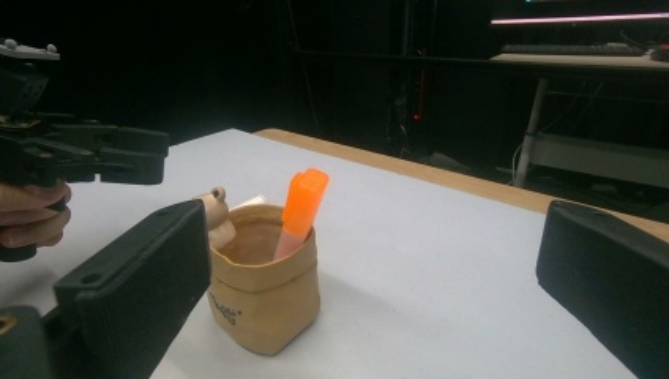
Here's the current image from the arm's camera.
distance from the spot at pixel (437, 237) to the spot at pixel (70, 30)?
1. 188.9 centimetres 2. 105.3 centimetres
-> 2.
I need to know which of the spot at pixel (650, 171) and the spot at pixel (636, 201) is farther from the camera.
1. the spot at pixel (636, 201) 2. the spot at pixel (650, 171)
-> 1.
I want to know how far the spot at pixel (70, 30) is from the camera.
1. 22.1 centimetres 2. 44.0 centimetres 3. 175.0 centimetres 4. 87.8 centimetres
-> 4.
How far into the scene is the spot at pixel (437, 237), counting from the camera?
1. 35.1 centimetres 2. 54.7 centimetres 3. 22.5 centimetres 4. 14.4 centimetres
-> 1.
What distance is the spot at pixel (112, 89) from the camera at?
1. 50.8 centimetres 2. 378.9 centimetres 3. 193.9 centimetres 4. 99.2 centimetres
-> 4.
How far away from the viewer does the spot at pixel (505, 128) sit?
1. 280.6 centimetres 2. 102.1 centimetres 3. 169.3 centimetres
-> 3.
